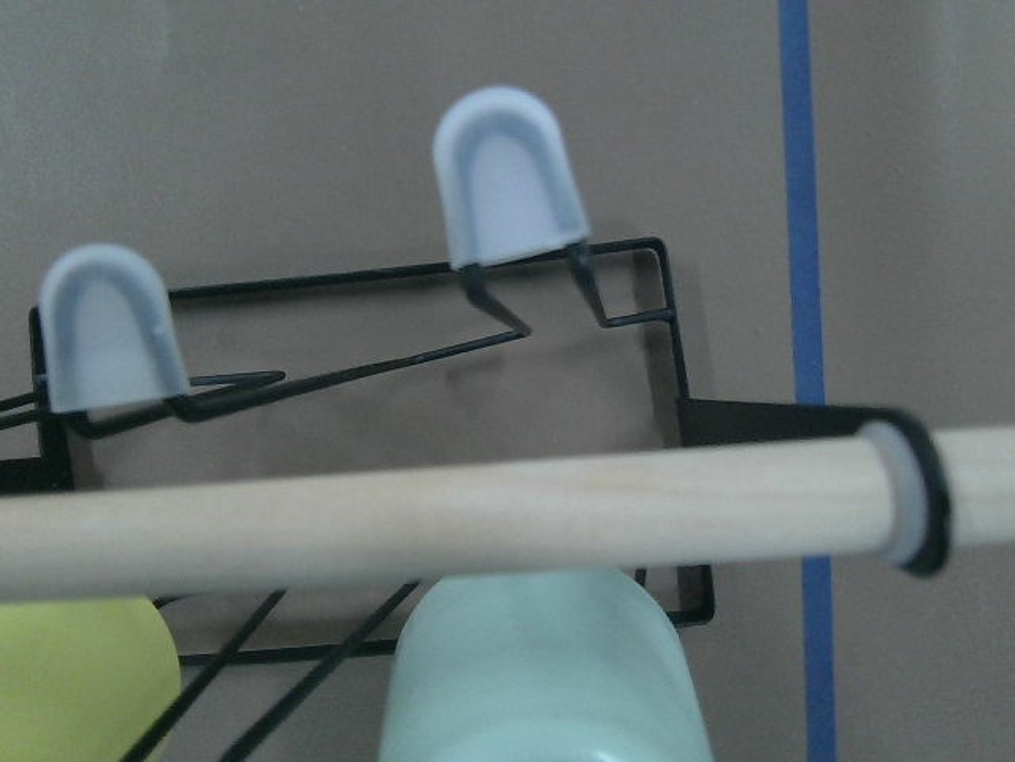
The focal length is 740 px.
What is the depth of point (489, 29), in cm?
26.7
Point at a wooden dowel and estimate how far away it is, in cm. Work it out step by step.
Pixel: (790, 499)
Endpoints: (441, 469), (448, 572)
Apparent size = √((448 − 441)² + (572 − 469)²) = 103 px
Real size ≈ 1.2 cm
Distance = focal length × real size / apparent size = 740 × 1.2 / 103 = 8.6 cm
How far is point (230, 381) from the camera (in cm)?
27.0
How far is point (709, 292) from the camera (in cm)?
26.2
